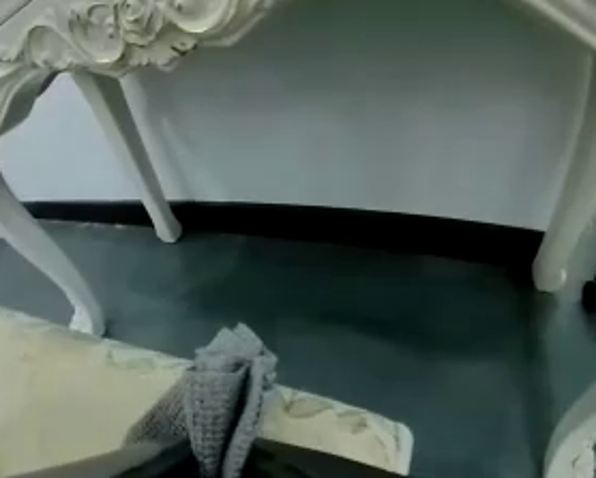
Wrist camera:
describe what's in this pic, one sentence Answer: A gripper holds a bunched grey cloth over a cream surface with a decorative edge, with ornate white furniture legs on a dark floor against a pale wall behind it.
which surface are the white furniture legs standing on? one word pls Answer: Floor
Point x=256, y=91 or point x=11, y=148, which one's closer? Answer: Point x=256, y=91
What is the distance between the camera and the point at x=5, y=397? Measure in inches. Answer: 4.7 inches
What is the depth value of point x=88, y=296? Measure in inches. Answer: 23.5 inches
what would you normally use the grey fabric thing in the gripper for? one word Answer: Cleaning
